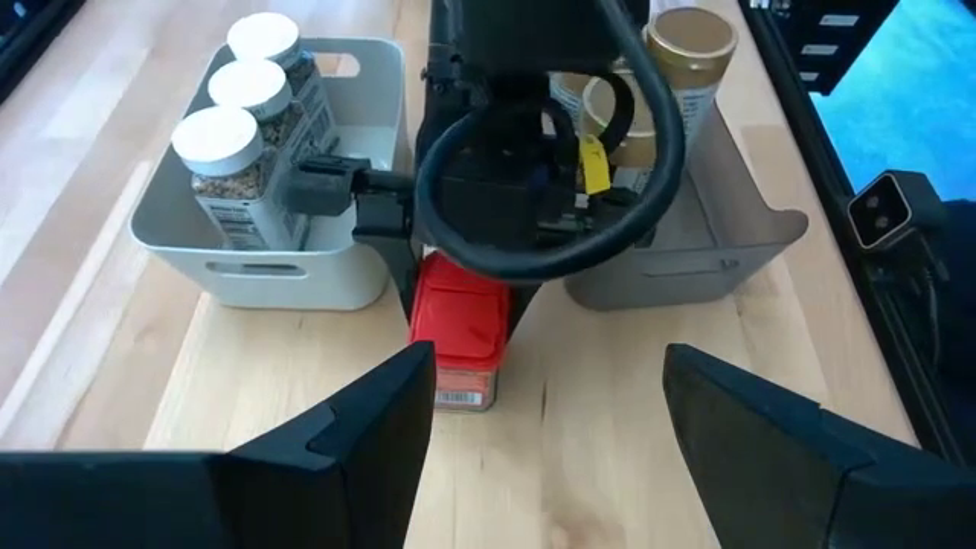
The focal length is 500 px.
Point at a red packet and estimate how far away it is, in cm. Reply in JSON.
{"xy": [459, 327], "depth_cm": 24.2}
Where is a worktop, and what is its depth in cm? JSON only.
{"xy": [139, 383], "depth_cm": 31.4}
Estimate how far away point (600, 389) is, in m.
0.321
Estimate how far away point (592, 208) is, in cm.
22.1
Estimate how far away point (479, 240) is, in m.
0.192
